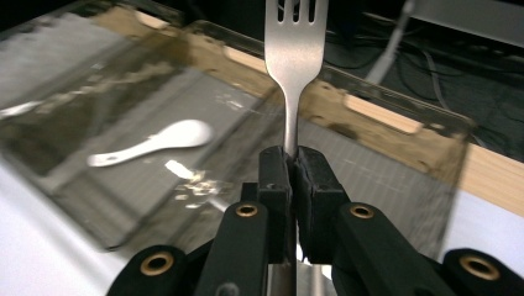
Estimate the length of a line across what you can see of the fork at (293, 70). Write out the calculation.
Physical size ≈ 4.5 cm
Edges: (290, 157), (296, 21)
Size in pixels = √((296 - 290)² + (157 - 21)²) = 136 px
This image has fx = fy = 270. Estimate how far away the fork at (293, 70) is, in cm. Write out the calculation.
Distance from the camera = focal length × physical size / size in pixels = 270 × 4.5 / 136 = 8.9 cm
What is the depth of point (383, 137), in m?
0.303
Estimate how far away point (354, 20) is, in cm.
131.7
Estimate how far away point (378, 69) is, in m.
1.409
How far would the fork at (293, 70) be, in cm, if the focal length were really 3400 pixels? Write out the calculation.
Distance from the camera = focal length × physical size / size in pixels = 3400 × 4.5 / 136 = 112.5 cm
